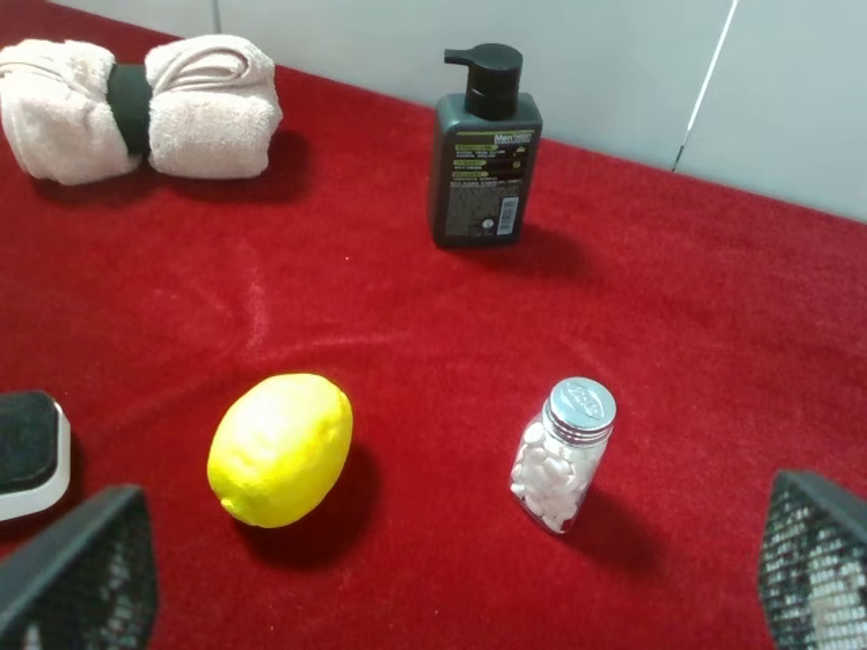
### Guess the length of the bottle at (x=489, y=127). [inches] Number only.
5.3

